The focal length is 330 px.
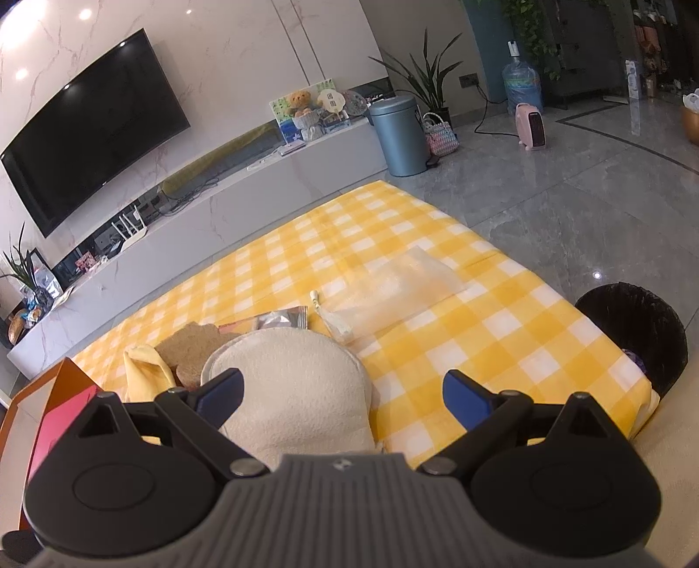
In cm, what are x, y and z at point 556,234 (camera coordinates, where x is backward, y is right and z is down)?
(-91.0, 69.8, -19.9)

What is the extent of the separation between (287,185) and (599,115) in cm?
222.4

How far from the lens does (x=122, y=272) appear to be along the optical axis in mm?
1538

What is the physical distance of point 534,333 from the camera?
251 mm

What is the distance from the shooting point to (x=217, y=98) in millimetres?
1457

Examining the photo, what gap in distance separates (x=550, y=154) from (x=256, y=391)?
1.718 meters

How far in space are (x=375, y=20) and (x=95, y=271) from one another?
224.6 cm

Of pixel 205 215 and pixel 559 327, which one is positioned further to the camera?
pixel 205 215

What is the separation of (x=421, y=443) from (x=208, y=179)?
6.179ft

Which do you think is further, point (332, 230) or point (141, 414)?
point (332, 230)

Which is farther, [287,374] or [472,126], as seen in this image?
[472,126]

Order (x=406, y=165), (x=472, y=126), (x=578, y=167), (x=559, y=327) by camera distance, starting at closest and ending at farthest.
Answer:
(x=559, y=327), (x=578, y=167), (x=406, y=165), (x=472, y=126)

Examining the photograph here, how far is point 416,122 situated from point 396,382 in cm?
150.4

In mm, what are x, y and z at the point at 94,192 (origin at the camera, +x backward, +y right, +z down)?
(-1374, -1410, -575)

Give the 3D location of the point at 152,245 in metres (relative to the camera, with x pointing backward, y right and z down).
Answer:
(-1.532, -1.036, -0.262)

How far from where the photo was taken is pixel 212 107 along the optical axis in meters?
1.473

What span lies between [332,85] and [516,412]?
6.409 ft

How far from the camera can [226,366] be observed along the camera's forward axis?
25.0 cm

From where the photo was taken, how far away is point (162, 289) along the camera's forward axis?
64.19 inches

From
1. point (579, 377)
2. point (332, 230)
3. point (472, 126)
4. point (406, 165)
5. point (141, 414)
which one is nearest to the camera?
point (141, 414)

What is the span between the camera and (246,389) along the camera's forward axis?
0.235 metres

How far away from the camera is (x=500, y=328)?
0.886 ft

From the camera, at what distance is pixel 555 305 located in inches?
10.34
